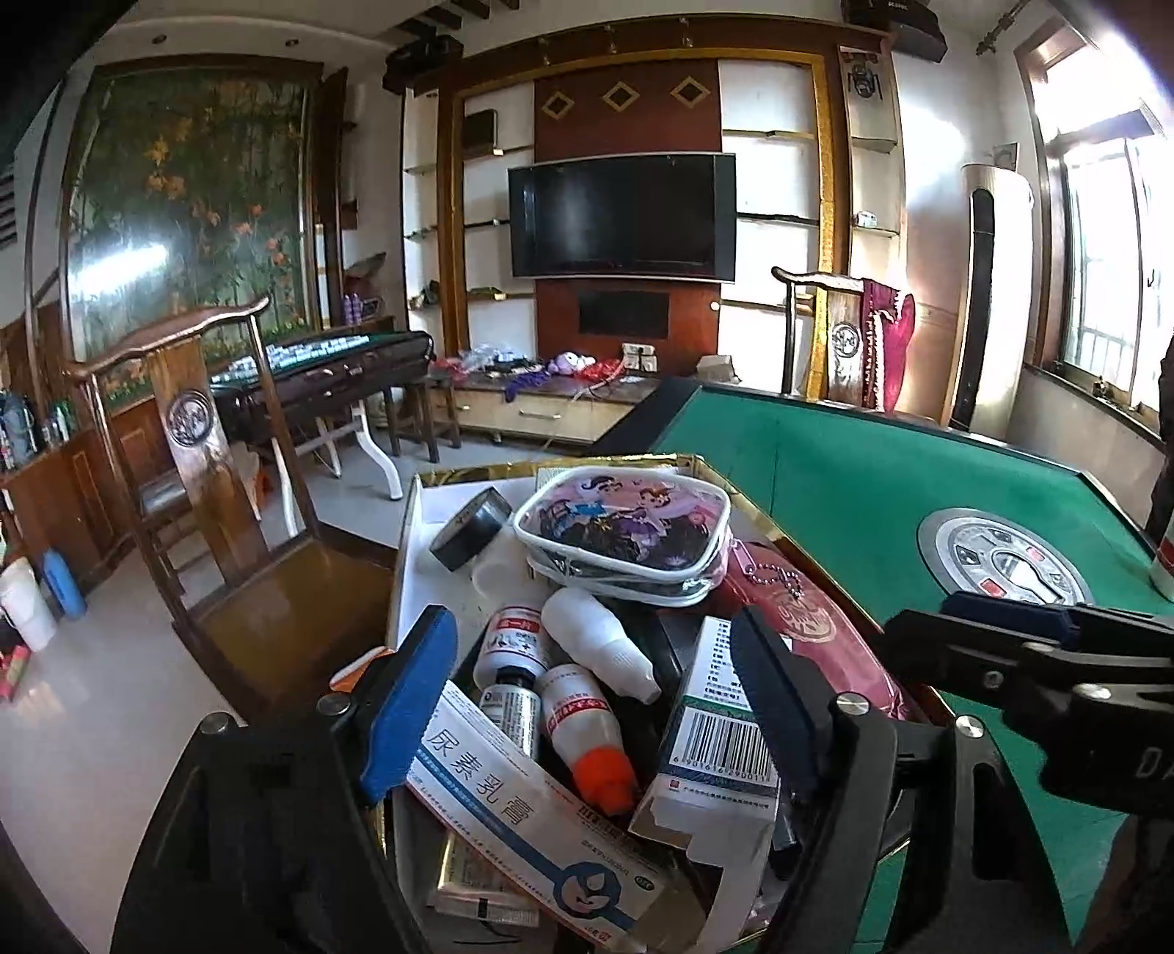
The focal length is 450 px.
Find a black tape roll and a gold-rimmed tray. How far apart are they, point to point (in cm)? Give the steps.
Black tape roll: at (469, 529), depth ≈ 24.3 cm
Gold-rimmed tray: at (412, 557), depth ≈ 23.9 cm
Gap across the image ≈ 3.7 cm
Depth gap = 24.3 − 23.9 = 0.4 cm
Distance = √(gap across the image² + depth gap²) = √(3.7² + 0.4²) = 3.7 cm
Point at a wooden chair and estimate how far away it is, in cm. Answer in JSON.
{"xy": [221, 514], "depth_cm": 60.3}
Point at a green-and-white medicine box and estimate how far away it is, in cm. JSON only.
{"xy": [723, 722], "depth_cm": 11.1}
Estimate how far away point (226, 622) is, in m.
0.551
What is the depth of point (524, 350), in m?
2.600
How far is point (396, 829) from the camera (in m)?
0.109
